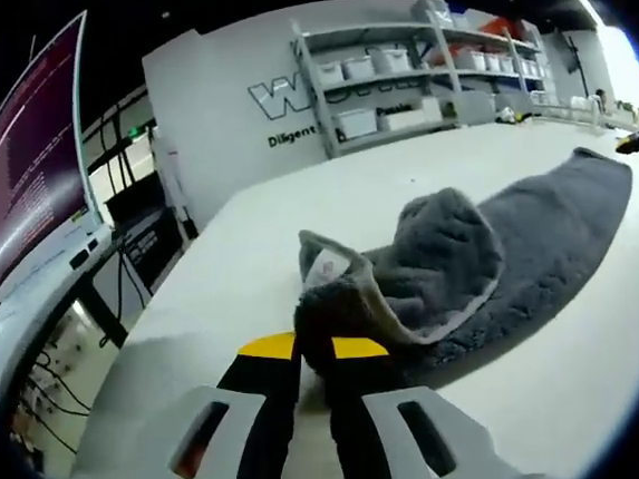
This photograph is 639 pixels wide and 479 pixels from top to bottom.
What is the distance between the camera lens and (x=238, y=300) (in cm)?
24.4

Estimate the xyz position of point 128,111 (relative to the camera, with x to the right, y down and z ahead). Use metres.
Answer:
(-2.752, -1.817, 2.198)

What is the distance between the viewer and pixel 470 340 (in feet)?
0.37

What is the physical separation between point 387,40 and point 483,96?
4.327ft

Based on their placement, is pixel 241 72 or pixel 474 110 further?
pixel 241 72

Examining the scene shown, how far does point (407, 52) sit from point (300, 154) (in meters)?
1.98

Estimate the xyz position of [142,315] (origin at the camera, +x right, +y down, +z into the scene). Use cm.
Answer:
(-25.7, 11.6, 26.1)

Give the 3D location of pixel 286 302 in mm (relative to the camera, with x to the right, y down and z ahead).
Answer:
(-31, 60, 217)

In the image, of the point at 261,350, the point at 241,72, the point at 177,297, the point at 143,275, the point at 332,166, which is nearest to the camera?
the point at 261,350

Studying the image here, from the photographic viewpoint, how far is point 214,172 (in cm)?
232.1

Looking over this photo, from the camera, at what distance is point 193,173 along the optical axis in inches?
87.96

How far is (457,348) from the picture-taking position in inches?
4.44

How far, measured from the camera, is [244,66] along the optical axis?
6.542 feet

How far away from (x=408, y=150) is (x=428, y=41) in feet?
9.48

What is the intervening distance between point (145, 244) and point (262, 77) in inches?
82.64

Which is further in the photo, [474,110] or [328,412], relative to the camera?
[474,110]

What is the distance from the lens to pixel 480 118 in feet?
5.54

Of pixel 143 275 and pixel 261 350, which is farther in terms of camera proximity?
pixel 143 275

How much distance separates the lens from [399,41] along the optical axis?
2.08m

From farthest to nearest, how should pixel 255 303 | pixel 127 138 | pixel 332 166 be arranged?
pixel 127 138 > pixel 332 166 > pixel 255 303

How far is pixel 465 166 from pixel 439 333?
0.43m

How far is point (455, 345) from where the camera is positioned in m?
0.11

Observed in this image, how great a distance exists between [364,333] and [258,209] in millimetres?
504
